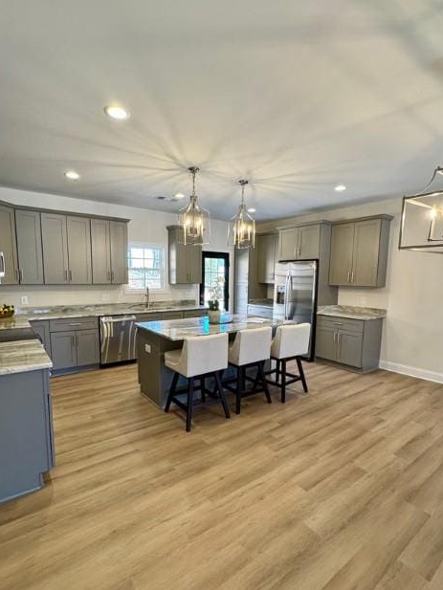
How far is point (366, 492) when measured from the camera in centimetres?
209

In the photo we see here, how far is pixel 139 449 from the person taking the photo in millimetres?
2539

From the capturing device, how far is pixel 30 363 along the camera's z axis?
1991mm

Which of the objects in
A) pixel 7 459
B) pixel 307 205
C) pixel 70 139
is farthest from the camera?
pixel 307 205

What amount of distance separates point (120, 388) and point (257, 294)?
4.02 m

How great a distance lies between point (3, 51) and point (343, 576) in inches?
135

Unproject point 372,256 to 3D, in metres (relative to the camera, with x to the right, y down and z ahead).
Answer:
(2.44, -0.59, 4.92)

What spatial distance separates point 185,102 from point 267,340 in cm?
238

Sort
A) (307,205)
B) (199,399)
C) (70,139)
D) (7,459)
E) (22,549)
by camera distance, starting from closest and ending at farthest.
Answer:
1. (22,549)
2. (7,459)
3. (70,139)
4. (199,399)
5. (307,205)

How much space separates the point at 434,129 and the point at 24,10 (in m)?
2.94

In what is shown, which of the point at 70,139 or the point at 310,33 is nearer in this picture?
the point at 310,33

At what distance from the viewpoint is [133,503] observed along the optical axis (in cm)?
193

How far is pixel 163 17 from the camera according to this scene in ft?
5.04

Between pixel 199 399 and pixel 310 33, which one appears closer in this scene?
pixel 310 33

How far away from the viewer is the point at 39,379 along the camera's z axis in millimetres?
2037

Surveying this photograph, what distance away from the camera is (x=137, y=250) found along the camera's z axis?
18.8ft

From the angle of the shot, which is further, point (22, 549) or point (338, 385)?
point (338, 385)

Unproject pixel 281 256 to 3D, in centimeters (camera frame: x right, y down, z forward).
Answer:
(119, -73, 599)

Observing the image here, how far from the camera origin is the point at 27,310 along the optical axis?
460cm

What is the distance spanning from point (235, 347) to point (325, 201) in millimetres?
3216

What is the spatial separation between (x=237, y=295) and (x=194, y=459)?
5.11m

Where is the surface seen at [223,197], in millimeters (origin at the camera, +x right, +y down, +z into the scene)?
(25, -1540, 4902)

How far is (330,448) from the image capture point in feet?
8.63
